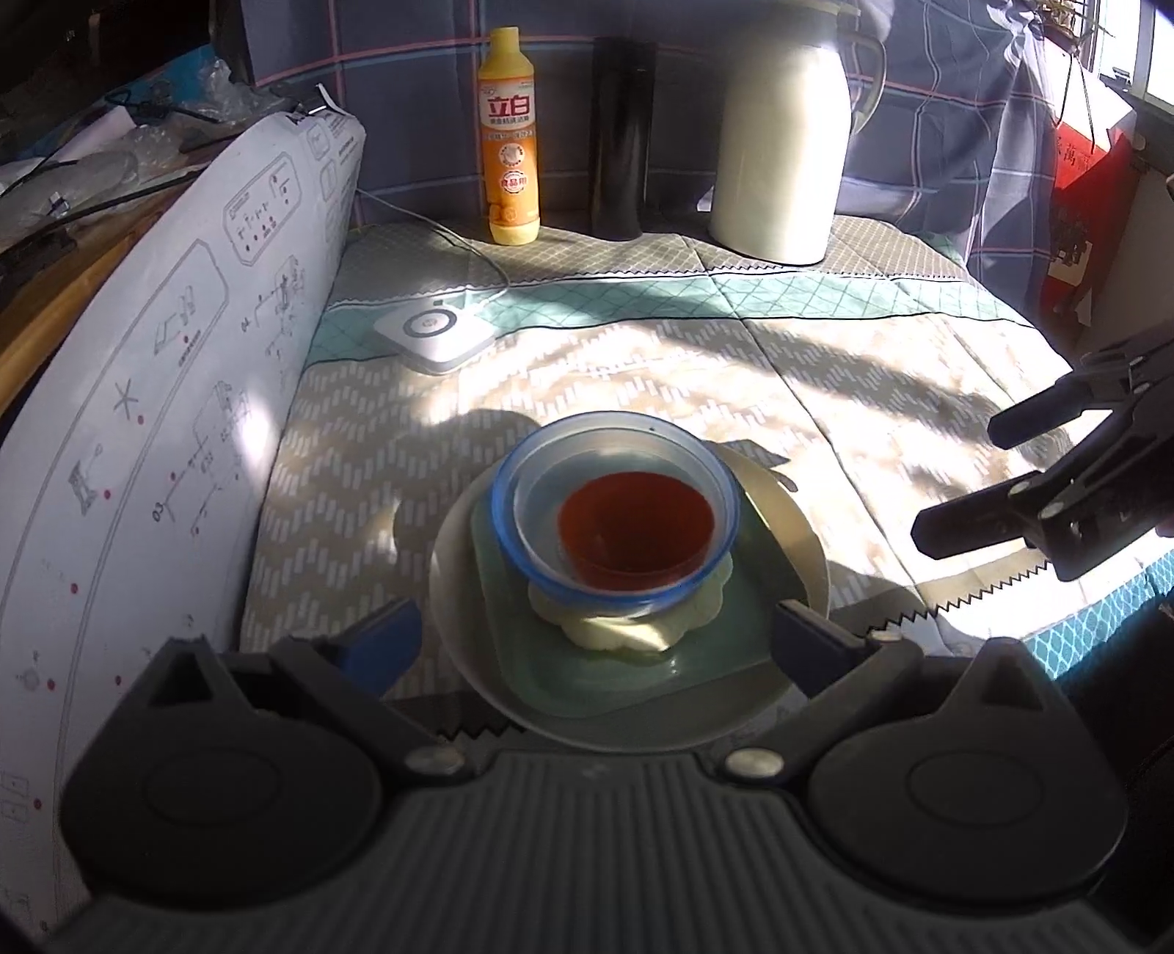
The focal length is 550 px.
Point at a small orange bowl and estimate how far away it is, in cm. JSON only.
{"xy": [633, 531], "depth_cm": 24.3}
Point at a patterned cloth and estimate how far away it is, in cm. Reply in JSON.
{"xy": [955, 153], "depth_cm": 61.2}
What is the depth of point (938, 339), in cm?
45.3
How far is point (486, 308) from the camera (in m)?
0.449
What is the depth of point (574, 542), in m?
0.223
